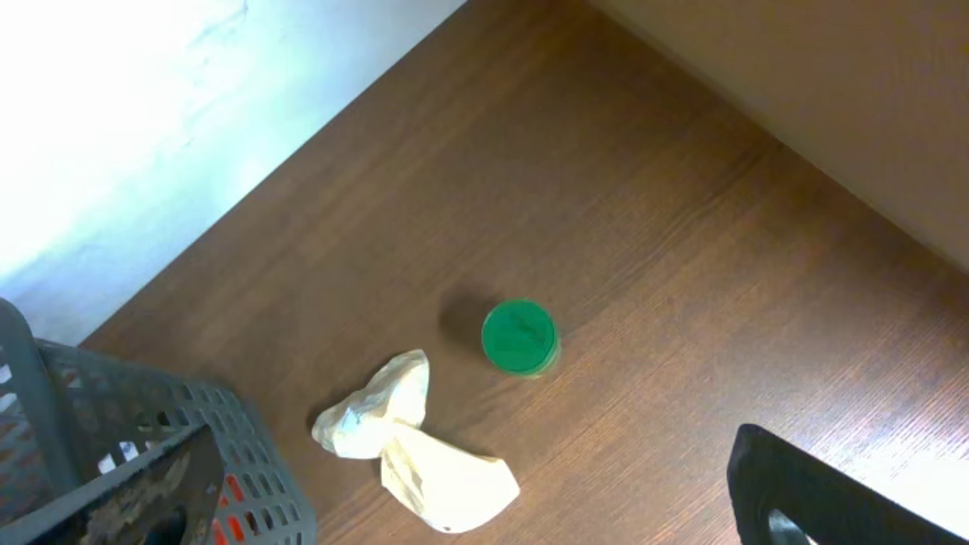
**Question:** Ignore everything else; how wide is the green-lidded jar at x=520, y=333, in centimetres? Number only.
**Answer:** 6.7

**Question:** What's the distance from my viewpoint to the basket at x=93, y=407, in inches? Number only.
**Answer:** 13.2

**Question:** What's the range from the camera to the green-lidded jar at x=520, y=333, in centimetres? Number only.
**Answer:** 43.6

